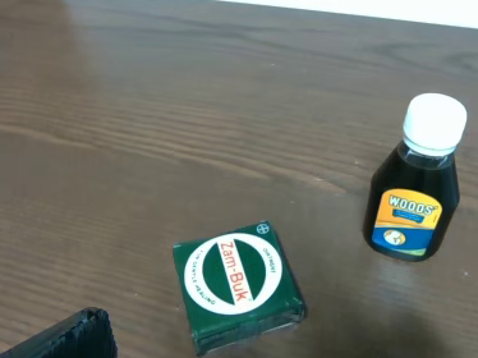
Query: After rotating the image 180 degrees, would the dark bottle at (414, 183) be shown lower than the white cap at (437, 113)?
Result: no
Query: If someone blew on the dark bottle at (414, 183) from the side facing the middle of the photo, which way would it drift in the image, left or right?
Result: right
